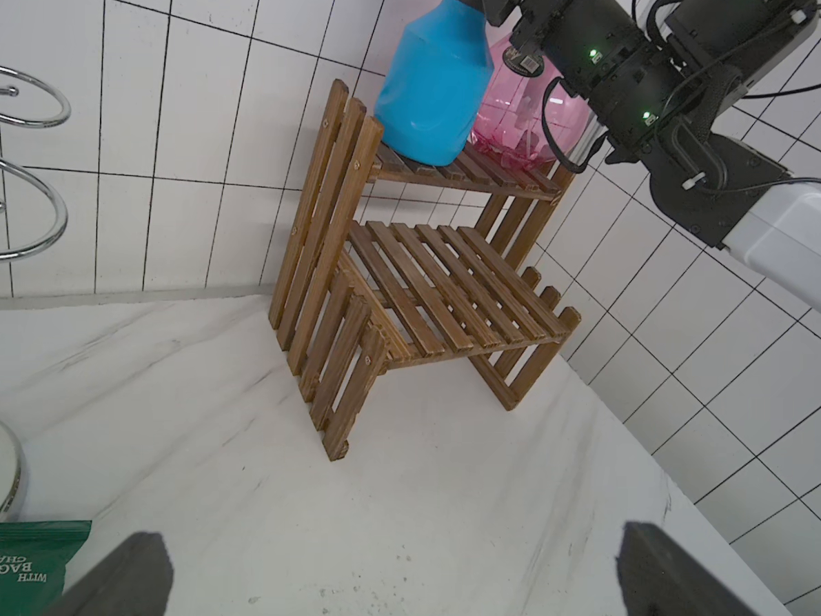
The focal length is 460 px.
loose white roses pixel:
Can't see any loose white roses
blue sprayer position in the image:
(434, 92)
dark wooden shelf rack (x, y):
(434, 292)
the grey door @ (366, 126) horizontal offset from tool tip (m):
Grey door not visible
